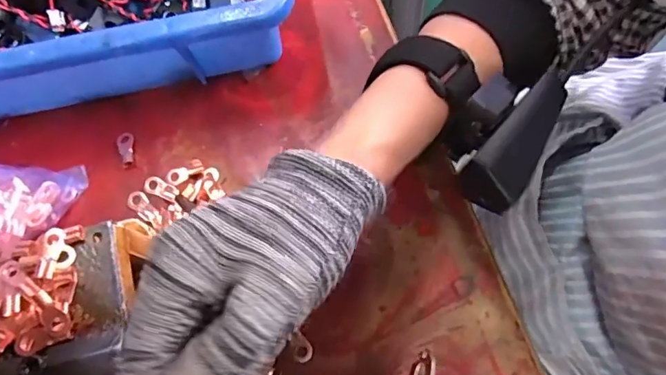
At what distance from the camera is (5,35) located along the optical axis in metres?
0.36

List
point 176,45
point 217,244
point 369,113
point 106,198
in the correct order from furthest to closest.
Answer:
point 106,198 → point 176,45 → point 369,113 → point 217,244

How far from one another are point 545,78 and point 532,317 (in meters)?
0.18

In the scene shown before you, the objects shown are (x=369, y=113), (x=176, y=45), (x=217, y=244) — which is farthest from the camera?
(x=176, y=45)

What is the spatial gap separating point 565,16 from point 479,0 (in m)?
0.05

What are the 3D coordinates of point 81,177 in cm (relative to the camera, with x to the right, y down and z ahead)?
(-16.8, -0.6, 34.2)

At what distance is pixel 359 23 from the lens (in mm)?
358

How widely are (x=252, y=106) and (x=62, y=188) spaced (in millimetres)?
136

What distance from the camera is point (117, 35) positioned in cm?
27.8

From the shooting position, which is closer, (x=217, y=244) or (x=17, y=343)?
(x=217, y=244)

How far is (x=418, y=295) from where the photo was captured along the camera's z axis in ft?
0.98

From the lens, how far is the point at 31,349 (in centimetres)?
24.0

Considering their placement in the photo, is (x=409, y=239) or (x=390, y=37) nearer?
(x=409, y=239)

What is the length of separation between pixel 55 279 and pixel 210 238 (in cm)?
12.1

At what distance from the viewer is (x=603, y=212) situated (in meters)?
0.27

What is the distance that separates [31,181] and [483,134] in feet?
0.93

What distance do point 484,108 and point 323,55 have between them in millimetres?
154

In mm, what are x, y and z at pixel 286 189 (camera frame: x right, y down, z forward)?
(-18, 1, 198)

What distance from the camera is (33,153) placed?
0.35m

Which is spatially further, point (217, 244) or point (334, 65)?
point (334, 65)

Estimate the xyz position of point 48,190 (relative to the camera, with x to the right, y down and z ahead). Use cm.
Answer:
(-18.4, 0.2, 33.2)

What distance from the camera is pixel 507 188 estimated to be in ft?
0.74

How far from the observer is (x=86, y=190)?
0.34 meters
